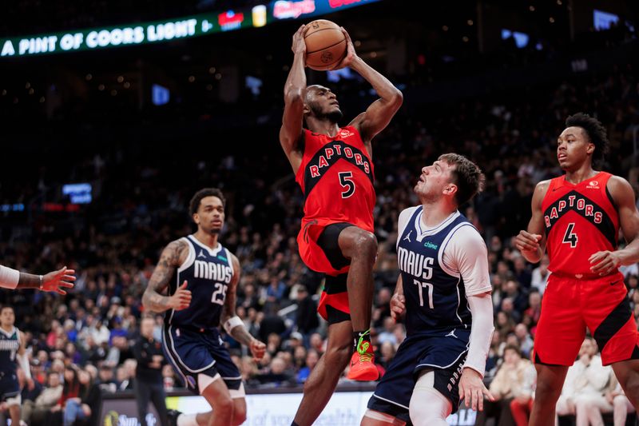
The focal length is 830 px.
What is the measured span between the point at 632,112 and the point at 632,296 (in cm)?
858

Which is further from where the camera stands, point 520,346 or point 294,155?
point 520,346

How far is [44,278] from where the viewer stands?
6.54m

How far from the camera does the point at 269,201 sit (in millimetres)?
23062

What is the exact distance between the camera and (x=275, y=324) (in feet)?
49.9

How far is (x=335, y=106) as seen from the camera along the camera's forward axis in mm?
6332

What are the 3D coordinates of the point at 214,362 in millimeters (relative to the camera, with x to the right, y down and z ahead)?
(-945, 1344, 7461)

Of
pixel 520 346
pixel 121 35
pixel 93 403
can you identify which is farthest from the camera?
pixel 121 35

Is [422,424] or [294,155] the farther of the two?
[294,155]

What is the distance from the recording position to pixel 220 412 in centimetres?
731

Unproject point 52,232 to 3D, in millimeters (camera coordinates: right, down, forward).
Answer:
(-8871, 663, 27531)

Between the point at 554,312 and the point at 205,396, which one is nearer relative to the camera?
the point at 554,312

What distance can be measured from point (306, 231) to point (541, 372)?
78.6 inches

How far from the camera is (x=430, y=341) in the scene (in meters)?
5.21

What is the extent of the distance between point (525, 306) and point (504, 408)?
2685 mm

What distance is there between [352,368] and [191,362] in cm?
250

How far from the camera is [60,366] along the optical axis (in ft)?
49.3

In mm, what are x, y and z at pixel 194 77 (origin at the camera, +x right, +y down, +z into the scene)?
(-5342, -5769, 35438)

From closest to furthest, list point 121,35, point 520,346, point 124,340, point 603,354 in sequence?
point 603,354
point 520,346
point 124,340
point 121,35

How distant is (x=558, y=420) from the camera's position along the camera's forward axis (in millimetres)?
10273

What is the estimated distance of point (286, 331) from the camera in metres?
15.4

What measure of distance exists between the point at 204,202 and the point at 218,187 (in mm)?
18390

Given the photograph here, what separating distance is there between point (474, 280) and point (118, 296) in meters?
17.0
